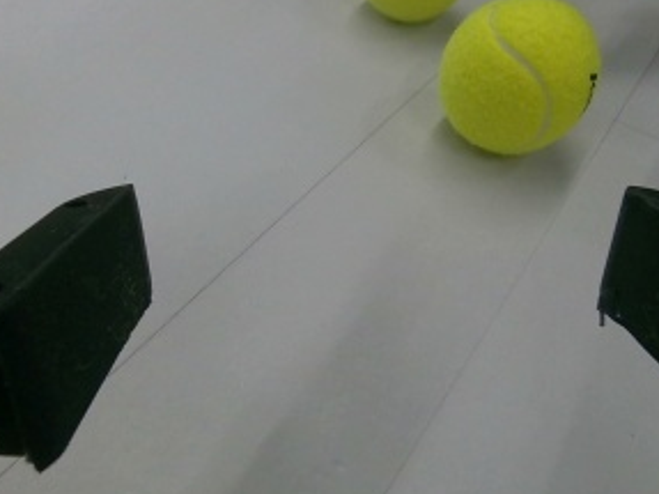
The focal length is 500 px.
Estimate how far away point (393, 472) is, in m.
0.15
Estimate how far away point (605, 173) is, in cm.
23.6
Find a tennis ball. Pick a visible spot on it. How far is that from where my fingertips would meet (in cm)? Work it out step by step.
Where the fingertips would meet: pixel (365, 228), depth ≈ 10.8 cm
Tennis ball: pixel (522, 56), depth ≈ 19.1 cm
Ahead = object depth − fingertip depth = 19.1 − 10.8 = 8.3 cm
Right of the fingertips ≈ 6.4 cm
Down from the fingertips ≈ -7.0 cm
Total distance = √(ahead² + right² + down²) = √(8.3² + 6.4² + (-7.0)²) = 12.6 cm
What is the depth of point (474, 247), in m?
0.20
